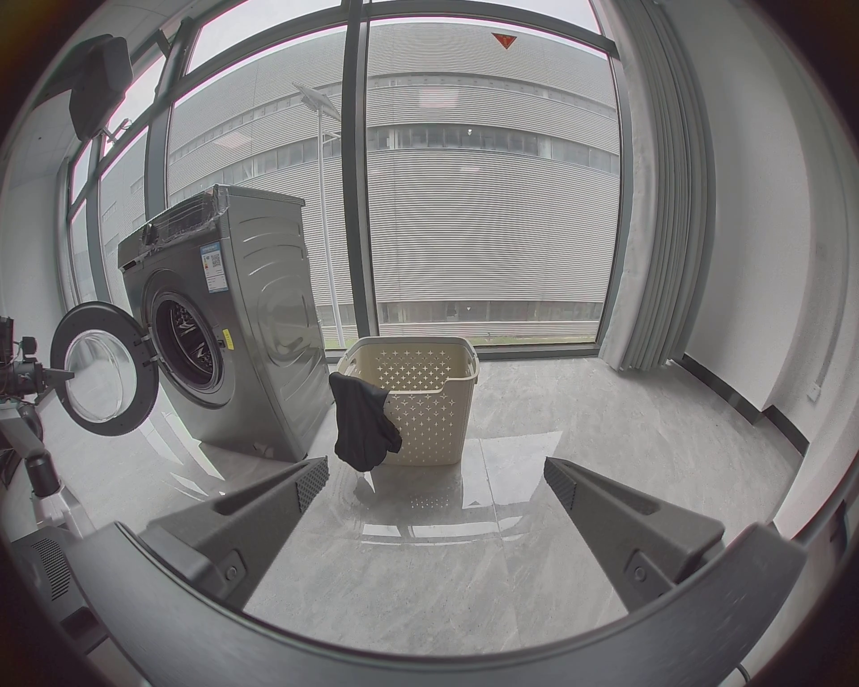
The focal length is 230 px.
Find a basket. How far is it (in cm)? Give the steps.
Pixel: (427, 375)
Edge pixels: (408, 336), (408, 464)
Size in pixels = 464 - 336 = 128 px
Actual size ≈ 42.0 cm
Distance = focal length * actual size / size in pixels = 230 * 42.0 / 128 = 75.5 cm
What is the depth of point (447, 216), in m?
1.08
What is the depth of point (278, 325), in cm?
59.7
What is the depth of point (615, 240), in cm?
110.5
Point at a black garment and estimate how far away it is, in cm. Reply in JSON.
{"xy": [368, 435], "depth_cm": 56.5}
